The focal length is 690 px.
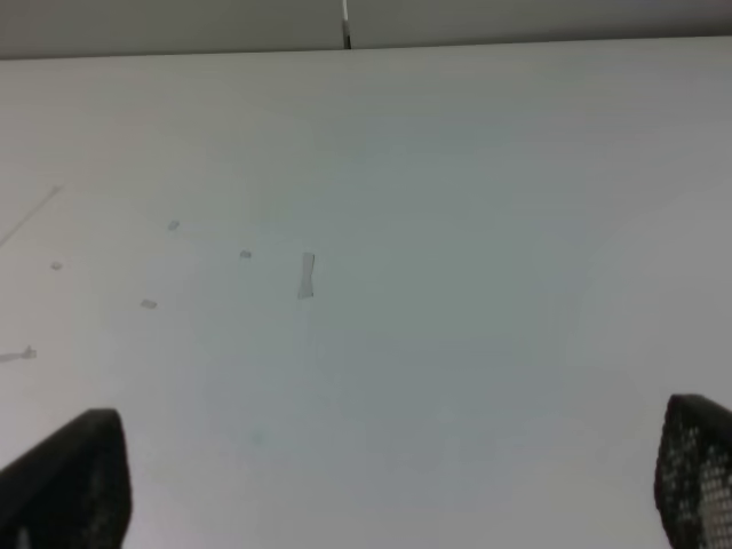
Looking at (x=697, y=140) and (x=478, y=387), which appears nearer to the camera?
(x=478, y=387)

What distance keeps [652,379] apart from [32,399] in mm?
380

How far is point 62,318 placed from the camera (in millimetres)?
478

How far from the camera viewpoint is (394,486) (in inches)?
15.24

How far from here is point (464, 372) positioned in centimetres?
43.2

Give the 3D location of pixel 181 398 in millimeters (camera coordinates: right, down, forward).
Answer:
(-116, 77, 432)

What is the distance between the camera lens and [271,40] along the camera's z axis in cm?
66.5

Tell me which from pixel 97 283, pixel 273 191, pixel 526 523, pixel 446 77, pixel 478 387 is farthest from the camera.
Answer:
pixel 446 77

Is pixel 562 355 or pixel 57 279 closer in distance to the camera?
pixel 562 355

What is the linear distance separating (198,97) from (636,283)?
408 mm

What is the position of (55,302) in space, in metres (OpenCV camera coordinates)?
(-0.217, 0.019, 0.487)

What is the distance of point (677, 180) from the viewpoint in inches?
20.96

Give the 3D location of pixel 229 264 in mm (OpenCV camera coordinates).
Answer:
(-101, -7, 502)

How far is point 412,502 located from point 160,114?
0.415m

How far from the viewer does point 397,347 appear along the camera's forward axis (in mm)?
447

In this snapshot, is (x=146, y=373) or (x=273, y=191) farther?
(x=273, y=191)

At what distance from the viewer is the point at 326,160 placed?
57.0 cm

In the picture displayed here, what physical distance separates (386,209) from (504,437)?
202 millimetres

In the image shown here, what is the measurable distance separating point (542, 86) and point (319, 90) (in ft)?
0.650

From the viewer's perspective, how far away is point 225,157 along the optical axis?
0.580 metres

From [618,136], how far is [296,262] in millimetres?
283

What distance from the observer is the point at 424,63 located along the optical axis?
65.0 centimetres

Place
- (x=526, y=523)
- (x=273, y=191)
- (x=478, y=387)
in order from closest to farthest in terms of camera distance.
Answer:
1. (x=526, y=523)
2. (x=478, y=387)
3. (x=273, y=191)
